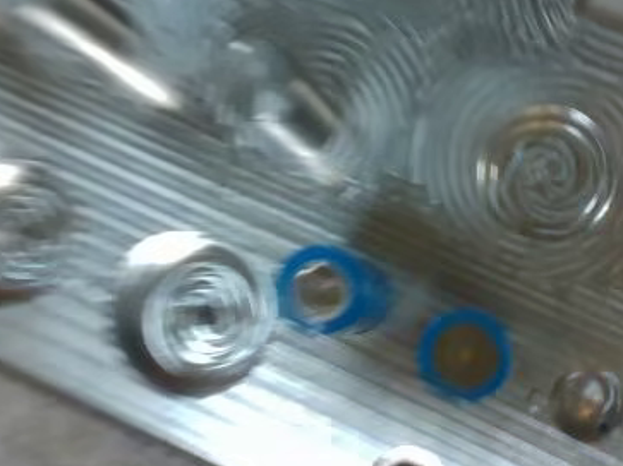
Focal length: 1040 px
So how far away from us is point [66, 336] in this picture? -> Estimated at 25.7 cm.
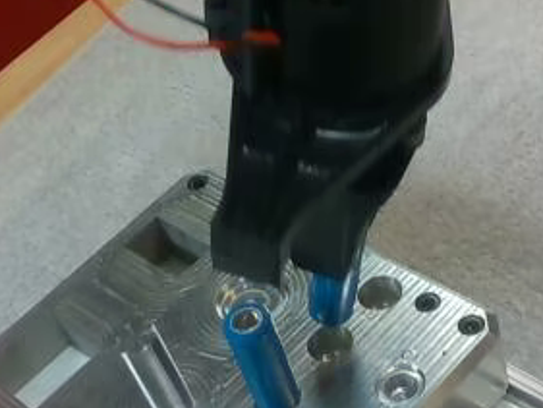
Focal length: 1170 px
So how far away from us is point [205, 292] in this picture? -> Estimated at 49.1 cm.
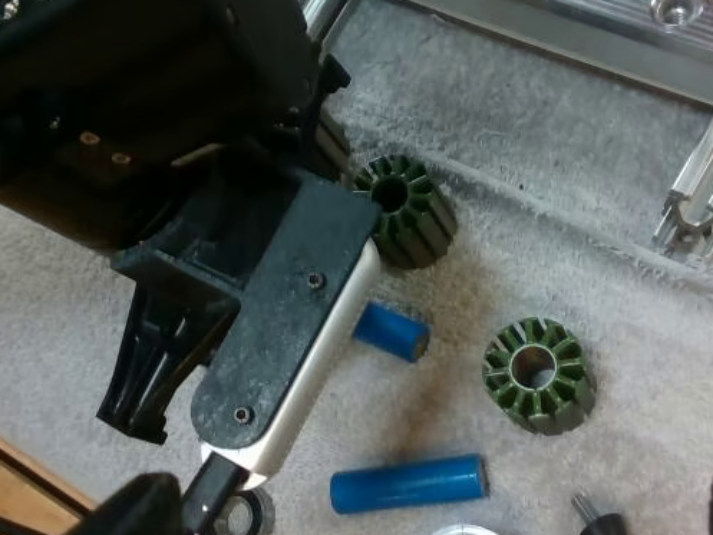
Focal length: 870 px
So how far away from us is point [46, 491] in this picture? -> Estimated at 43.1 cm.
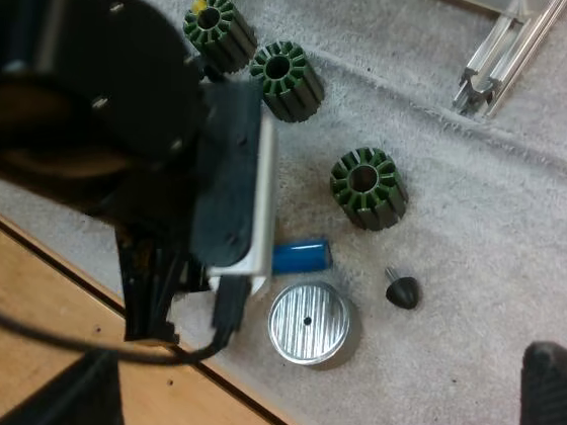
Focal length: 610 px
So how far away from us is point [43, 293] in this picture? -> Estimated at 44.7 cm.
